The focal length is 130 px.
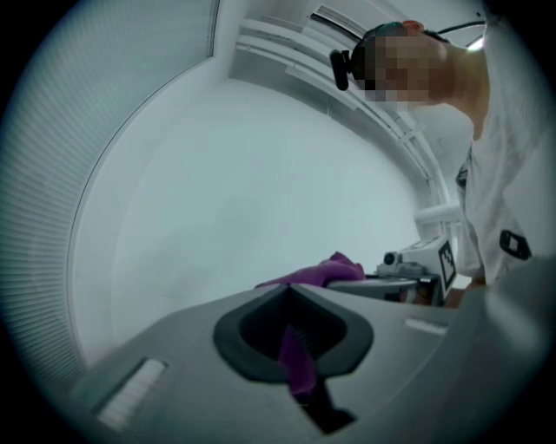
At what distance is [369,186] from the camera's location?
1.129m

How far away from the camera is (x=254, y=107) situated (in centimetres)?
87.1

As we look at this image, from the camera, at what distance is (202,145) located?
2.280ft

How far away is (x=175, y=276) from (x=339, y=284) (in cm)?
76.4

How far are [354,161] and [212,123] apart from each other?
1269 millimetres

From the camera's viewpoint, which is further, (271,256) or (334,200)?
(334,200)

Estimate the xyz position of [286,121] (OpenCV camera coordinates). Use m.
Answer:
(0.034, -0.847, 0.939)

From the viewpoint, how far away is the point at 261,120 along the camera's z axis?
869 mm

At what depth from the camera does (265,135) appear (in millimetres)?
852

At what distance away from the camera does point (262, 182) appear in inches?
30.90

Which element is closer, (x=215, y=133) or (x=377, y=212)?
(x=215, y=133)

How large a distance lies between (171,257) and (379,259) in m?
1.556

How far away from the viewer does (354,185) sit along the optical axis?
3.454ft

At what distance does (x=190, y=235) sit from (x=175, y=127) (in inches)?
30.59

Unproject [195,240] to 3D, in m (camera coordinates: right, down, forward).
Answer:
(-0.451, 0.099, 0.604)

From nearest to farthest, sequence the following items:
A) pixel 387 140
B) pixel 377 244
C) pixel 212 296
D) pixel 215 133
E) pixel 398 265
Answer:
pixel 398 265 → pixel 212 296 → pixel 215 133 → pixel 377 244 → pixel 387 140

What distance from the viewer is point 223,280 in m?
0.612

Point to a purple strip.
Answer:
[296,356]
